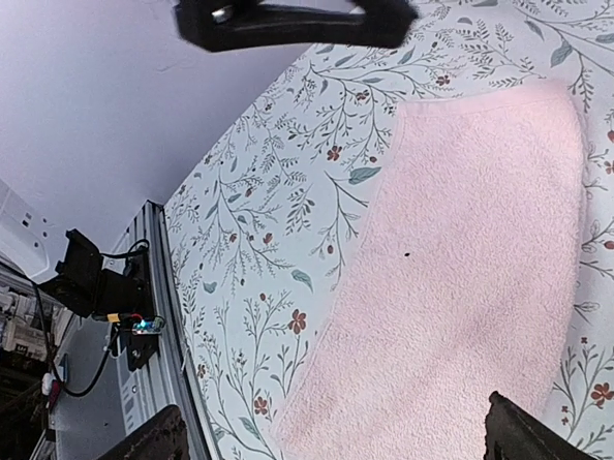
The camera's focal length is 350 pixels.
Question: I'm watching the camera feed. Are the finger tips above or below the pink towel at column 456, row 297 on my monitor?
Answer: below

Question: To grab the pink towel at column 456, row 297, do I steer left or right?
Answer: right

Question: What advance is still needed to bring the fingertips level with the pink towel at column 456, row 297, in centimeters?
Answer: 11.4 centimeters

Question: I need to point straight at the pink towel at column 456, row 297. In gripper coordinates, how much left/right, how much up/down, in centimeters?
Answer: 7.7 centimeters right; 3.1 centimeters down

